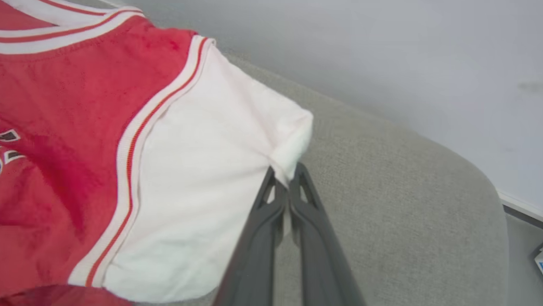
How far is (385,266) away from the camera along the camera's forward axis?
0.234m

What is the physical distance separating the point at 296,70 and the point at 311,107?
0.233 meters

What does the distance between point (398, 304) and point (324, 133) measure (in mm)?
180

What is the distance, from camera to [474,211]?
28.0cm

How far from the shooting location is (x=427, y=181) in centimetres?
28.1

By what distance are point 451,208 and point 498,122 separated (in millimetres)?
272

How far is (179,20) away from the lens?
49.6 cm

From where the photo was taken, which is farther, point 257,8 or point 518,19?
point 257,8

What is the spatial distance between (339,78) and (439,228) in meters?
0.314

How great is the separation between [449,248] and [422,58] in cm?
27.7

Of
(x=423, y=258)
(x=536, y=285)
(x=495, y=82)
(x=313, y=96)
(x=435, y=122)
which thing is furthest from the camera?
(x=536, y=285)

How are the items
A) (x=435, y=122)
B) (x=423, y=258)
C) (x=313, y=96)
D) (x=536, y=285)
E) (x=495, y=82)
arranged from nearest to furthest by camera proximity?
1. (x=423, y=258)
2. (x=313, y=96)
3. (x=495, y=82)
4. (x=435, y=122)
5. (x=536, y=285)

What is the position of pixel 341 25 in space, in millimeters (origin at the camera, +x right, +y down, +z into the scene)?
(106, -194, 380)

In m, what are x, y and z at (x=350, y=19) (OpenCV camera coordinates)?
(0.117, -0.197, 0.367)

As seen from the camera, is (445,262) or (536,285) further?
(536,285)

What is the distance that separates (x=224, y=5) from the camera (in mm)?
428

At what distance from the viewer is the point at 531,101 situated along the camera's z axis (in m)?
0.359

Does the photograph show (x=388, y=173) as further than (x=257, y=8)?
No

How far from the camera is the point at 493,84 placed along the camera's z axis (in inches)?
14.26

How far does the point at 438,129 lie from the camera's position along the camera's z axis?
48.9 centimetres

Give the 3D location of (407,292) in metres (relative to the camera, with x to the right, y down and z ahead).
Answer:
(0.128, 0.131, 0.229)

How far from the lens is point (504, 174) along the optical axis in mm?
534

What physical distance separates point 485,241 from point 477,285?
0.053 meters
